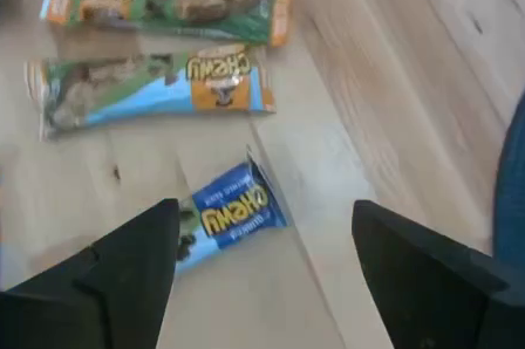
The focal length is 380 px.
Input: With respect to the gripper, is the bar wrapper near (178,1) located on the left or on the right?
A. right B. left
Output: B
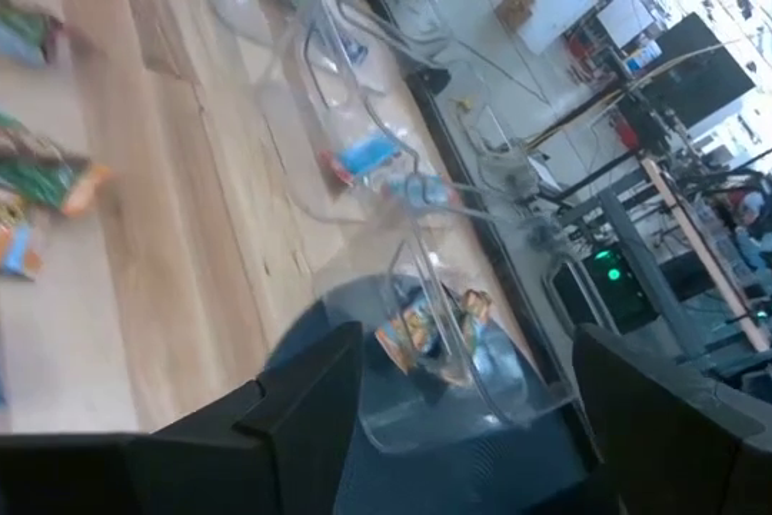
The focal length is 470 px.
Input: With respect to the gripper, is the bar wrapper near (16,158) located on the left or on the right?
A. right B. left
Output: B
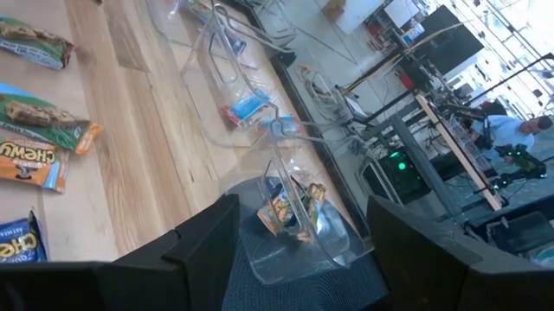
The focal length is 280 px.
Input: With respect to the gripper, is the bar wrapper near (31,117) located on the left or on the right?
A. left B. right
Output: A
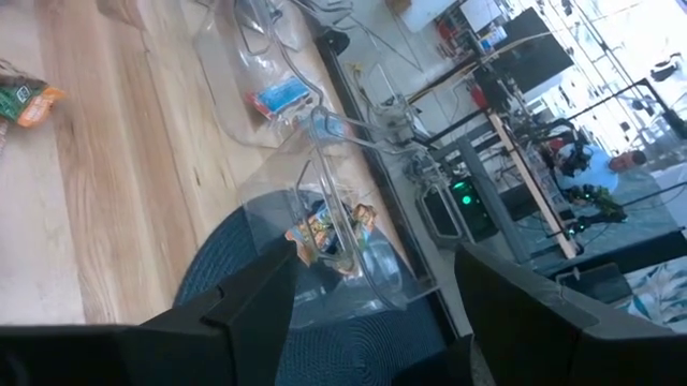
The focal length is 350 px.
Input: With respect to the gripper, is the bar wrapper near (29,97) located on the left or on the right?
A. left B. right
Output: A
